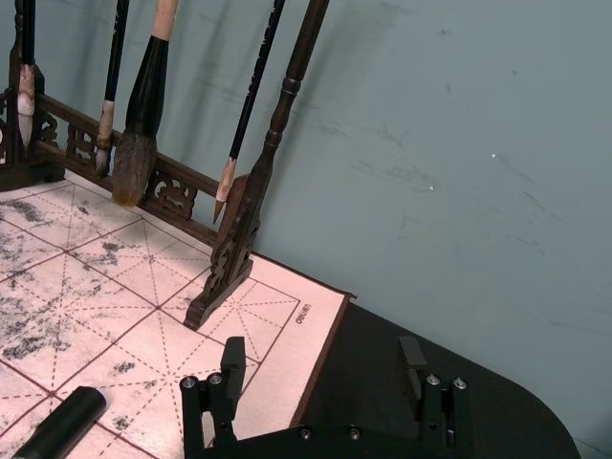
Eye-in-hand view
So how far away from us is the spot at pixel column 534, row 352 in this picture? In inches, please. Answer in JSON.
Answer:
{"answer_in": 16.0}
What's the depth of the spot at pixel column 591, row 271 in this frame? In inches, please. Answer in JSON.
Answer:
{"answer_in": 14.3}
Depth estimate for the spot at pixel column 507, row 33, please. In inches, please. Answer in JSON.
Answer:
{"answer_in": 12.5}
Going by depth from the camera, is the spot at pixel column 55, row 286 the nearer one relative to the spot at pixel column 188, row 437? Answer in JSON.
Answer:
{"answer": false}
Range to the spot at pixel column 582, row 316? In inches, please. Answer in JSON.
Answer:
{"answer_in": 14.9}
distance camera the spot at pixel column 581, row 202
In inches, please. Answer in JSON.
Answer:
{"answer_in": 13.5}
